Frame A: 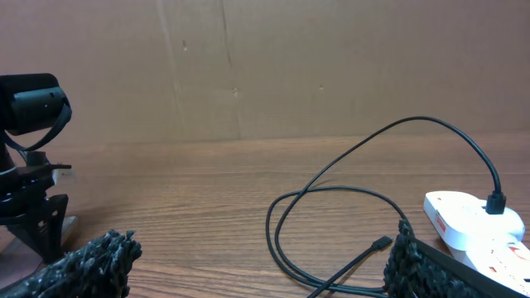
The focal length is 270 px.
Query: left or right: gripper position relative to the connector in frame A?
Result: left
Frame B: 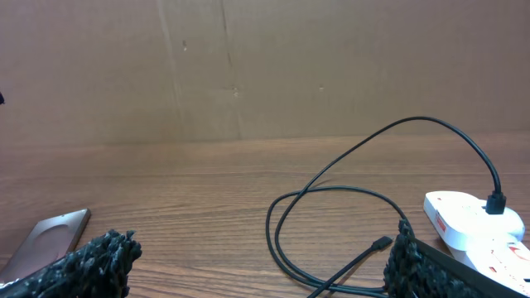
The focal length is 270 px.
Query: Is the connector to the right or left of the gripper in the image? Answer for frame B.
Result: right
